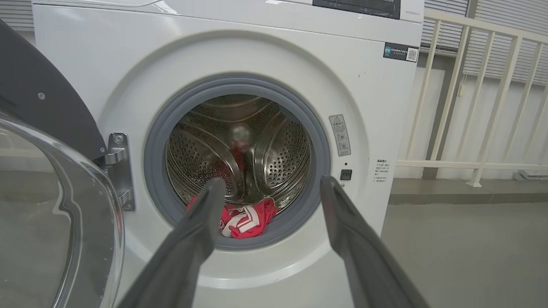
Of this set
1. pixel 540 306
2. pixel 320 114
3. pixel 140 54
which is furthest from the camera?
pixel 540 306

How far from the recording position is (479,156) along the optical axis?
1530 millimetres

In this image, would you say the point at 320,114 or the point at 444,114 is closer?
the point at 320,114

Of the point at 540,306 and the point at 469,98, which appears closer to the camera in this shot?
the point at 540,306

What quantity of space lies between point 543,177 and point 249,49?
240.7 centimetres

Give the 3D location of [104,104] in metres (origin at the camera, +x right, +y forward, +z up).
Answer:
(-0.253, 0.366, 0.074)

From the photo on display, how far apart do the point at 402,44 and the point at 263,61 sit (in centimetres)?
23.8

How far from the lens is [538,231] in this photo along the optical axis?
115.7 centimetres

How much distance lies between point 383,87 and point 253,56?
229 millimetres

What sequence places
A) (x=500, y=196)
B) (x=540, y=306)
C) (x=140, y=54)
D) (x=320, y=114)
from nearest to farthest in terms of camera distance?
(x=140, y=54) → (x=320, y=114) → (x=540, y=306) → (x=500, y=196)

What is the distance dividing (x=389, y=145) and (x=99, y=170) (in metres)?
0.444

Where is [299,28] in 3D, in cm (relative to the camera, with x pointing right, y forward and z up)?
(4.1, 37.8, 19.4)

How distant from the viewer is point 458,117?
5.035 ft

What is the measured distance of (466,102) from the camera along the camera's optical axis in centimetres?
150.5

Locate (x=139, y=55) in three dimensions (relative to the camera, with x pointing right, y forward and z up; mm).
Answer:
(-195, 356, 144)

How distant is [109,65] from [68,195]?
0.194m

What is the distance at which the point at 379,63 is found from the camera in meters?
0.407

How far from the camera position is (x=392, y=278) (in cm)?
5.8

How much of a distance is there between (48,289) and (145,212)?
0.583 feet

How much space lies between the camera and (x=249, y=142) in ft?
2.581

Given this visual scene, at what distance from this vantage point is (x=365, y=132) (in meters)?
0.436

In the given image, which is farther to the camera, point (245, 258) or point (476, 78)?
point (476, 78)

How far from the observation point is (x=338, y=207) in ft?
0.283
